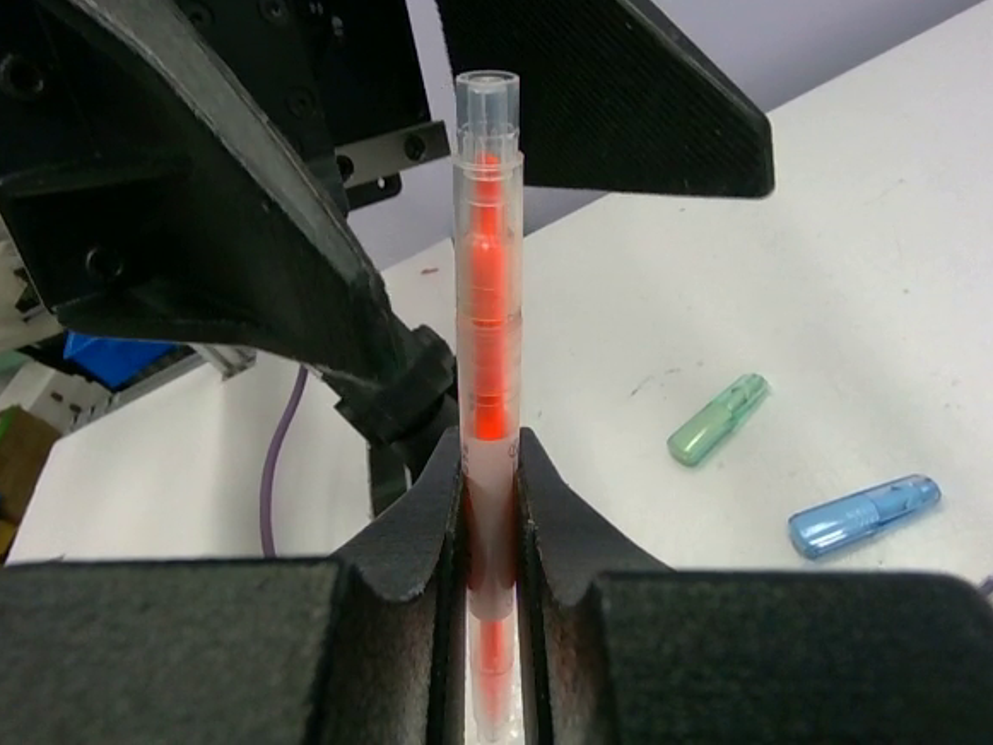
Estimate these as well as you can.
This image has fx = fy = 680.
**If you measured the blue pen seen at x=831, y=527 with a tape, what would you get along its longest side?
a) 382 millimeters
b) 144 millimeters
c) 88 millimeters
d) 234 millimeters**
c

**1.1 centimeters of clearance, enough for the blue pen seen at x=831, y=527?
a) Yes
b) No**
b

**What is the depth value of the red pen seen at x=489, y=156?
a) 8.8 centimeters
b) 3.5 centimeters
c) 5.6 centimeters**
a

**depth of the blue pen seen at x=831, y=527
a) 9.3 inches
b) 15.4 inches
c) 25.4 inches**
b

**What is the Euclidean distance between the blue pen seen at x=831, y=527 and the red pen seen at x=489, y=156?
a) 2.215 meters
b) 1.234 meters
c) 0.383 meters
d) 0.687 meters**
c

